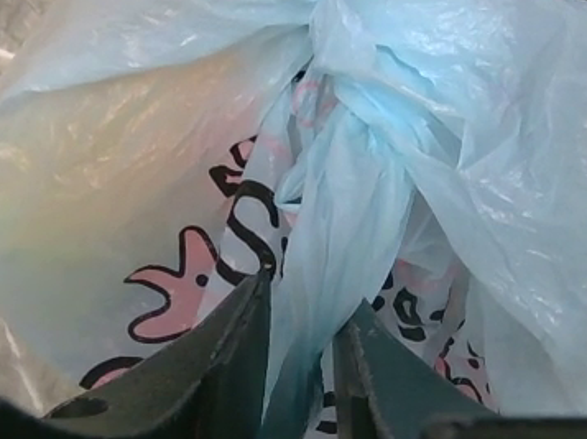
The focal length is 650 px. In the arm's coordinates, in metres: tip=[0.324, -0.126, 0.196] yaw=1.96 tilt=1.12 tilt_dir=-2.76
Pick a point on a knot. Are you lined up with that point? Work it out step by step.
Knot: at (337, 23)
Where the gripper would land if it went straight down: (300, 292)
Error right in the picture ≈ 0.008 m
Error up in the picture ≈ 0.061 m
Picture right, in the arm's axes = (cos(yaw), sin(yaw)) = (cos(1.96), sin(1.96)) = (-0.379, 0.925)
Picture up, in the arm's axes = (-sin(yaw), cos(yaw)) = (-0.925, -0.379)
Move = error right × picture right + error up × picture up = 0.008 × (-0.379, 0.925) + 0.061 × (-0.925, -0.379) = (-0.059, -0.016) m
New position = tip + move = (0.324, -0.126) + (-0.059, -0.016) = (0.265, -0.142) m
Distance to move = √((-0.059)² + (-0.016)²) = 0.061 m
Lined up (within 0.02 m)? 0.061 ≥ 0.02, so no
